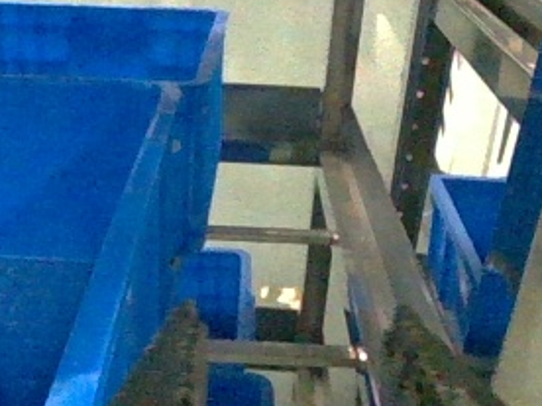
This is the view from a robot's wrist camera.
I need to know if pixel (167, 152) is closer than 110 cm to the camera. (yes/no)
Yes
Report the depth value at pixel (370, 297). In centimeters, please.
65.1
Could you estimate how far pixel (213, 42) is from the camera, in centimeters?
83.5
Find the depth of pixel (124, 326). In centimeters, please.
33.2
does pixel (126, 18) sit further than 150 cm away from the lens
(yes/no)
No
